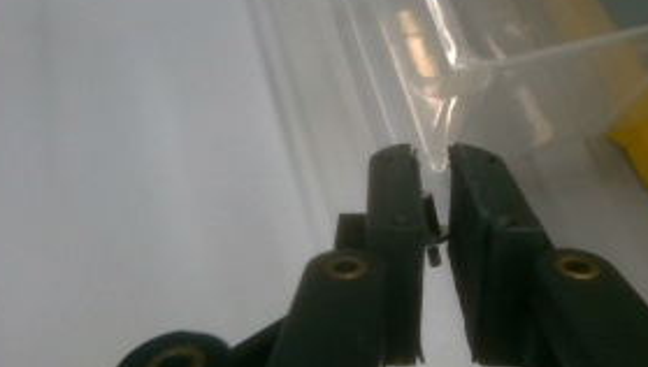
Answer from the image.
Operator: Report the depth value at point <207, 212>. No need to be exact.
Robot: 8 in
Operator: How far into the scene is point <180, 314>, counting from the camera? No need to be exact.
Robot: 7 in
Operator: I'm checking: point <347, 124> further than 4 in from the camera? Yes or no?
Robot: yes
